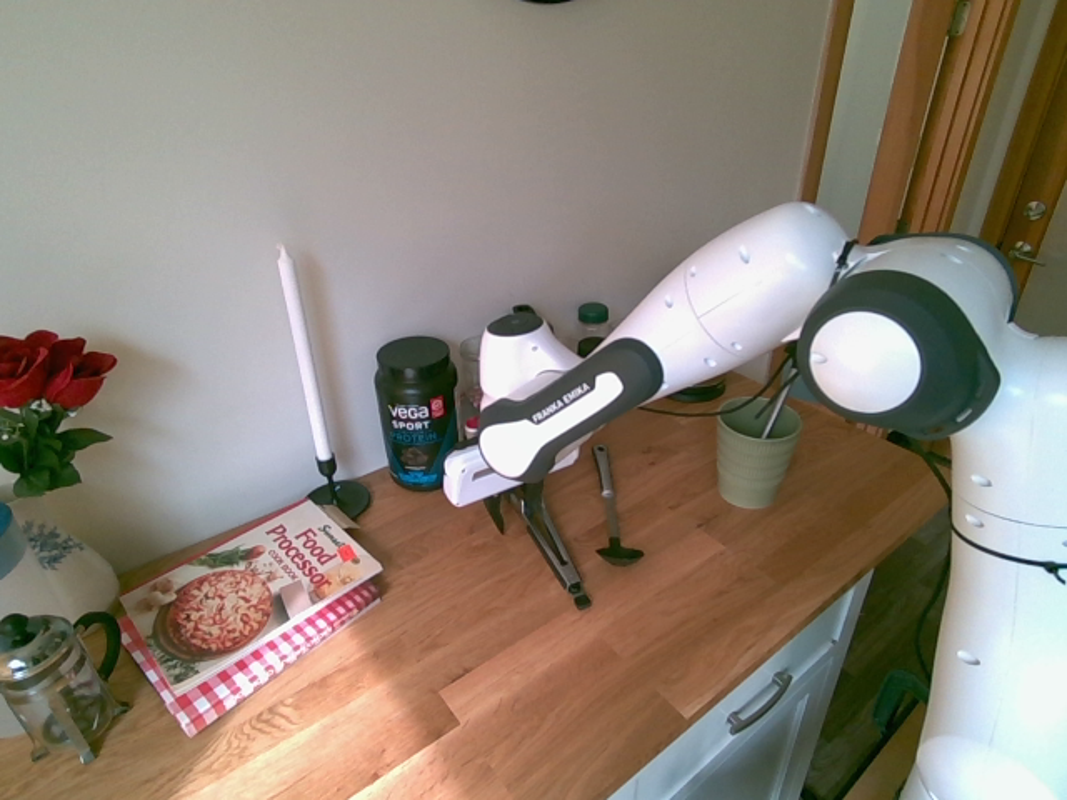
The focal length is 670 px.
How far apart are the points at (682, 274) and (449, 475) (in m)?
0.44
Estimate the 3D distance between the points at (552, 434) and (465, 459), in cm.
22.5
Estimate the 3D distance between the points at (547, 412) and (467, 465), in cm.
23.7
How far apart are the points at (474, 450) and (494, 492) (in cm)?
7.8
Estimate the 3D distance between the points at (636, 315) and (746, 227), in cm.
12.3
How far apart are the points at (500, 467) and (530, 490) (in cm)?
25.5
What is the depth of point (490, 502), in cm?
93.5
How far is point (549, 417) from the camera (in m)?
0.66
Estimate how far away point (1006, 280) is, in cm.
47.3
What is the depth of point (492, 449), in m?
0.72
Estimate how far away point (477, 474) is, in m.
0.89
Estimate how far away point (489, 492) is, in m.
0.91
